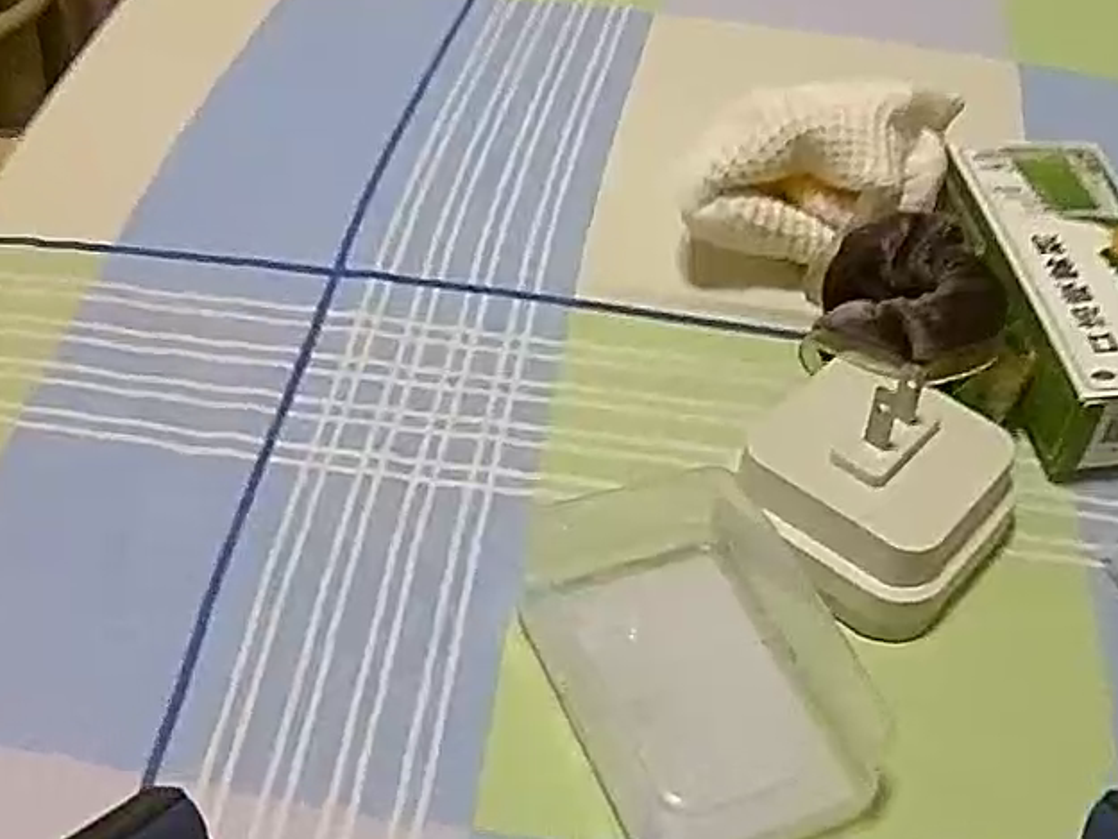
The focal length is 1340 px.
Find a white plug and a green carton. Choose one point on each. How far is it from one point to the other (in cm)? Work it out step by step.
White plug: pixel (882, 505), depth ~ 31.1 cm
Green carton: pixel (1097, 317), depth ~ 35.6 cm
Difference in the image plane ~ 8.6 cm
Depth difference = 35.6 - 31.1 = 4.5 cm
Straight-line distance = sqrt(difference in the image plane**2 + depth difference**2) = sqrt(8.6**2 + 4.5**2) = 9.7 cm
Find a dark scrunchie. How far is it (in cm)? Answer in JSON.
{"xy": [900, 290], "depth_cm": 35.8}
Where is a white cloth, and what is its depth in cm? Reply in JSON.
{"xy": [811, 174], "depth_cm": 37.9}
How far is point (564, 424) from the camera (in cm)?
35.6
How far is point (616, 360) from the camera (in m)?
0.375
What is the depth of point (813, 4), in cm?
51.4
